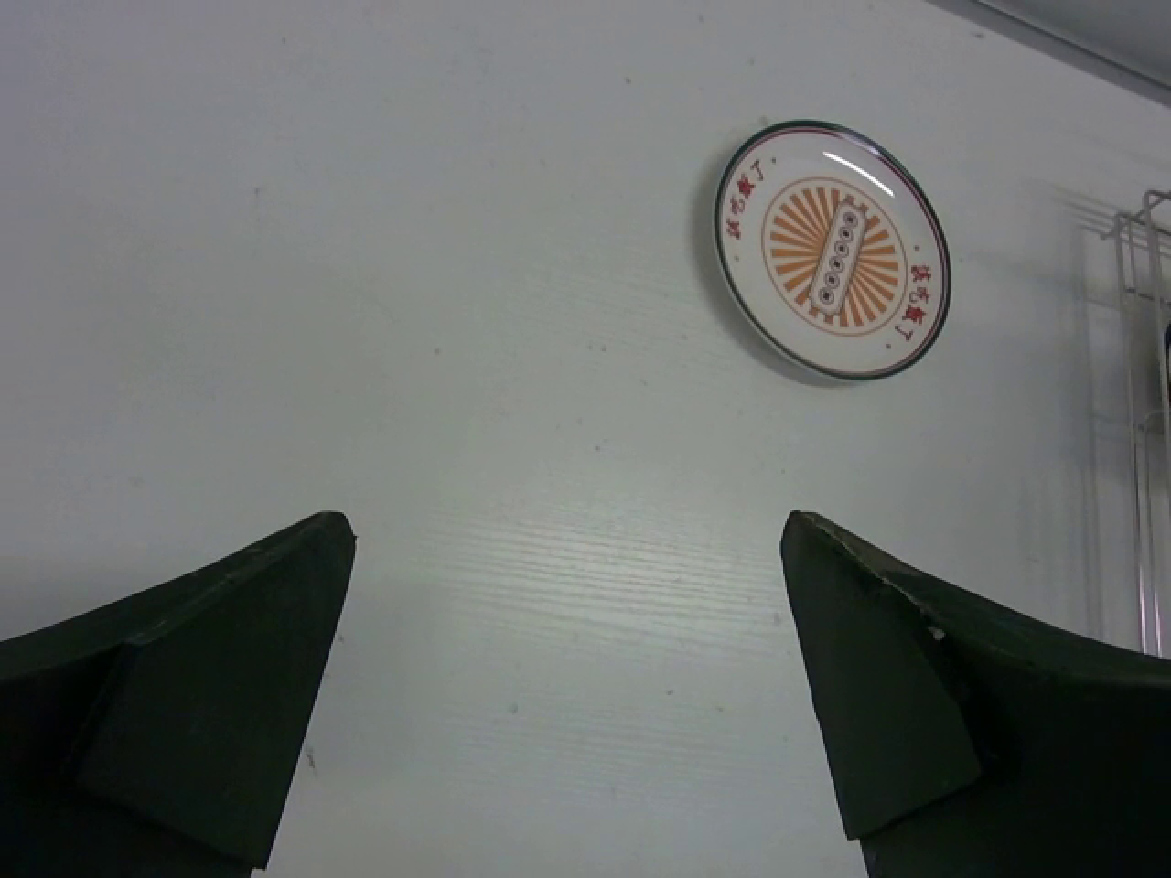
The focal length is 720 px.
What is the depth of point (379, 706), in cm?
33.2
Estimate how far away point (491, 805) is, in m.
0.339
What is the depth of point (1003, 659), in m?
0.072
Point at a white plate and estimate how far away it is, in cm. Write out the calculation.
Position in the image: (831, 246)
Edges: (771, 128), (893, 372)
Span in the image = sqrt((893 - 771)^2 + (372 - 128)^2) = 273 px
Physical span: about 17.3 cm
Depth = focal length * physical span / span in the image = 720 * 17.3 / 273 = 45.6 cm
